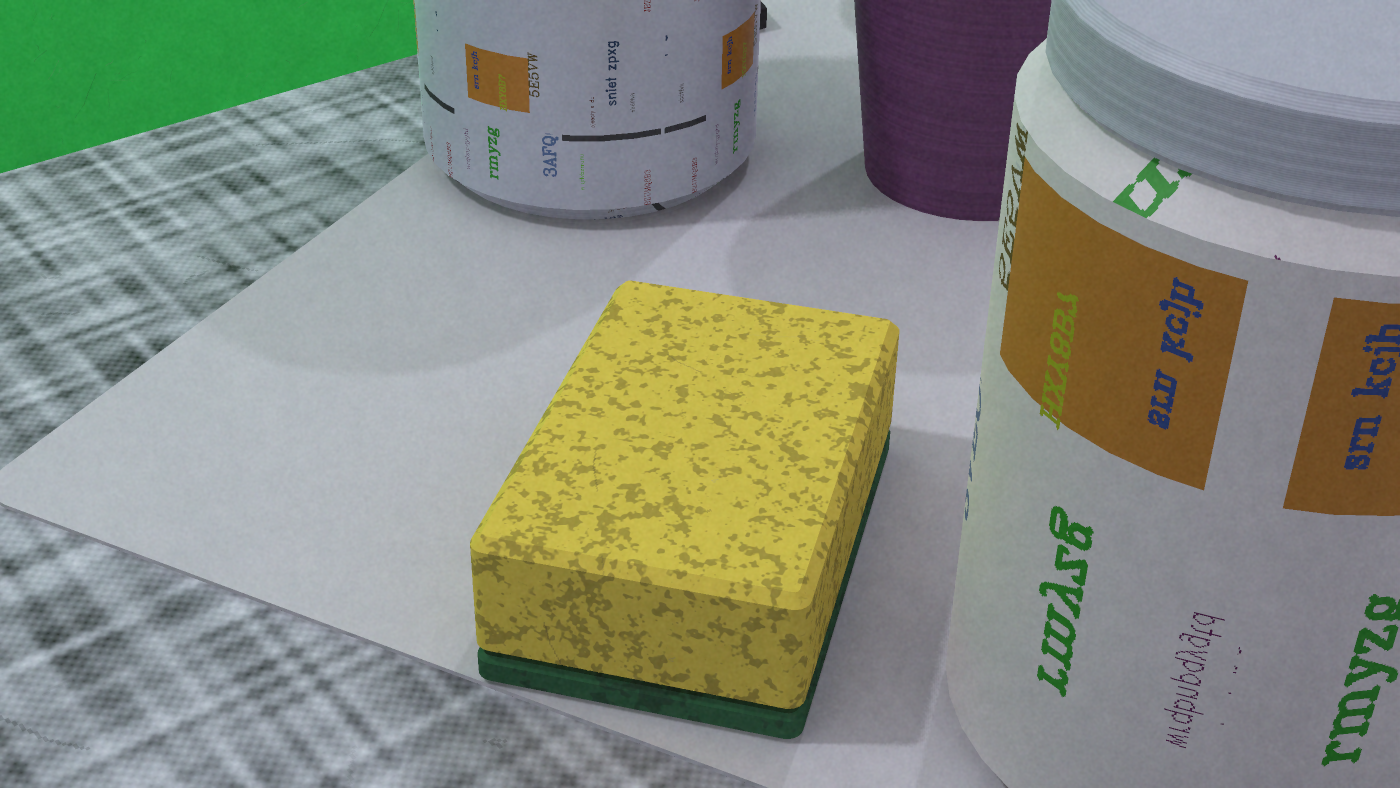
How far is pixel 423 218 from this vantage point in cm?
46.3

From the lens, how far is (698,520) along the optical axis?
0.315m

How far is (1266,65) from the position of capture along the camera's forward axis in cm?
22.5

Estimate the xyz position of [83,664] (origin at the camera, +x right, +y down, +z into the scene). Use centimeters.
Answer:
(-10.9, 4.8, 33.1)

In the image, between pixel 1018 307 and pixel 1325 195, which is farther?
pixel 1018 307

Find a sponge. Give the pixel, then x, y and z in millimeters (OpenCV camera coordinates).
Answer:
(689, 509), at (-2, 20, 317)

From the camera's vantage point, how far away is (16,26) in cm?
82.6

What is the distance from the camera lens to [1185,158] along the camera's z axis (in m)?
0.231

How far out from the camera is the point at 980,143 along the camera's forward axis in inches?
17.75

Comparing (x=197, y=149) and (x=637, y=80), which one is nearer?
(x=637, y=80)

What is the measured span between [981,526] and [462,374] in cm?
15.2

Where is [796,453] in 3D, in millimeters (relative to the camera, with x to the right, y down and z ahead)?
(17, 11, 331)

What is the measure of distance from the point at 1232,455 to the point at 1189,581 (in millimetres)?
22

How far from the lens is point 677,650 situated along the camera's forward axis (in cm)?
31.0

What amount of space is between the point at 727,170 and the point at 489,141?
0.061 metres

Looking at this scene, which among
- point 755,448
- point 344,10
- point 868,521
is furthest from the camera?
point 344,10

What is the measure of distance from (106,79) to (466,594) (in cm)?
59.6

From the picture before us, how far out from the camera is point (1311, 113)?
21.9cm
